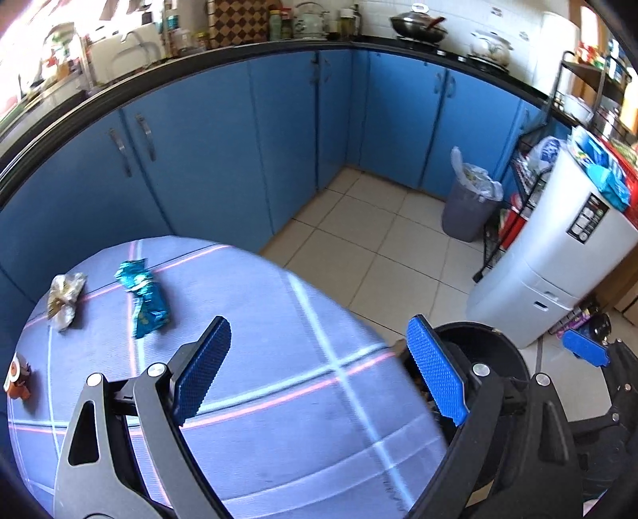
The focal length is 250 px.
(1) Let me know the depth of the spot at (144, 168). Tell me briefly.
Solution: The camera sees the spot at (144, 168) at a depth of 39.7cm.
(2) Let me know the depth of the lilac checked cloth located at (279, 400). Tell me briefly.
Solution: The camera sees the lilac checked cloth located at (279, 400) at a depth of 15.6cm.
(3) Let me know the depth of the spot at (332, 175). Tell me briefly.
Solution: The camera sees the spot at (332, 175) at a depth of 131.9cm.
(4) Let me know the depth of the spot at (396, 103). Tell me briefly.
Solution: The camera sees the spot at (396, 103) at a depth of 99.5cm.
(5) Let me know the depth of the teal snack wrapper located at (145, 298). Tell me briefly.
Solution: The camera sees the teal snack wrapper located at (145, 298) at a depth of 17.7cm.
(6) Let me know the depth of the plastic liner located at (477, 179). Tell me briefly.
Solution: The camera sees the plastic liner located at (477, 179) at a depth of 90.2cm.
